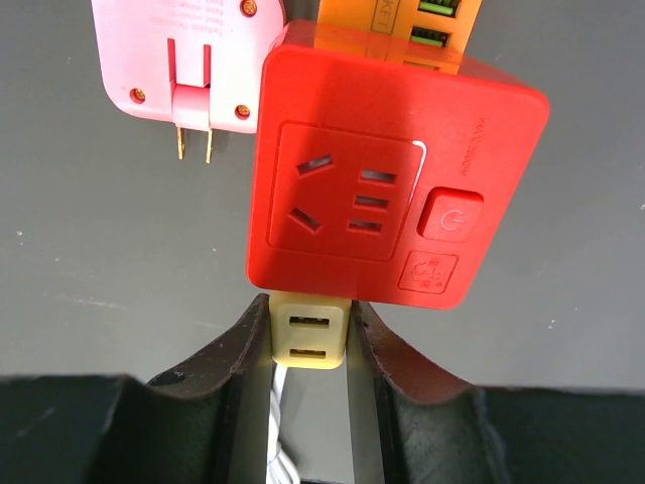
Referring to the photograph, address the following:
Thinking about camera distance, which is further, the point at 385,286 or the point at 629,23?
the point at 629,23

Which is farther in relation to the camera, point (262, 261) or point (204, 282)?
point (204, 282)

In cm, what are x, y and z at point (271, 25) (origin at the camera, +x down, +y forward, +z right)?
(-7.6, 13.5, -1.8)

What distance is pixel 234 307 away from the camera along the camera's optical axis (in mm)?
235

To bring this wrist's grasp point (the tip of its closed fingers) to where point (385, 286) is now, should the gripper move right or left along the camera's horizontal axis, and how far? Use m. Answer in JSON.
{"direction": "right", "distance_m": 0.020}

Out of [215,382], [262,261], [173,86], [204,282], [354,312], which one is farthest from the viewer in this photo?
[204,282]

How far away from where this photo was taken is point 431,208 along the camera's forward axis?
87mm

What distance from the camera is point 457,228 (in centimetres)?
9.1

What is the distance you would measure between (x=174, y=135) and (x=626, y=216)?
226 mm

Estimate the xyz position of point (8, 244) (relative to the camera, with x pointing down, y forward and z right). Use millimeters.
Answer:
(0, 207, -166)

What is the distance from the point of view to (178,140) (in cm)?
16.9

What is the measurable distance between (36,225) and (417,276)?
0.199 m

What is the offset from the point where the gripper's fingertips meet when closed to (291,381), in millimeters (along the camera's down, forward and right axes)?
(76, 128, -18)

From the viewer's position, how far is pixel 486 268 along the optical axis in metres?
0.220

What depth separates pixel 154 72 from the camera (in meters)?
0.143

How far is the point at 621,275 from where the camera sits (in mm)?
224

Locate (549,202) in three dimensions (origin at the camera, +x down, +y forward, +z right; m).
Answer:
(-0.022, 0.196, 0.114)

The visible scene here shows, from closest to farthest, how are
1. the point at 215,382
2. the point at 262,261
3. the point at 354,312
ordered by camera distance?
the point at 215,382 < the point at 262,261 < the point at 354,312

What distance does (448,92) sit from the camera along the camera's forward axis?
76 millimetres

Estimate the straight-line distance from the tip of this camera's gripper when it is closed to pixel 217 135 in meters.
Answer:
0.085

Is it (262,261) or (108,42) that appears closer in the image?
(262,261)

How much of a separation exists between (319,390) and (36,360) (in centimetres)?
19.3

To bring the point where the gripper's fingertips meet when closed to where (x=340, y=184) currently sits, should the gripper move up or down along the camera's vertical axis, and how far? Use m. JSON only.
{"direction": "up", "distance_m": 0.033}

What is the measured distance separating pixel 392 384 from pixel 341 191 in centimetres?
4.1

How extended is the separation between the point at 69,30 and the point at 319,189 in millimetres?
135

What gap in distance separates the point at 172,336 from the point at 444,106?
8.88 inches

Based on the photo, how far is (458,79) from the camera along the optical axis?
0.075 meters
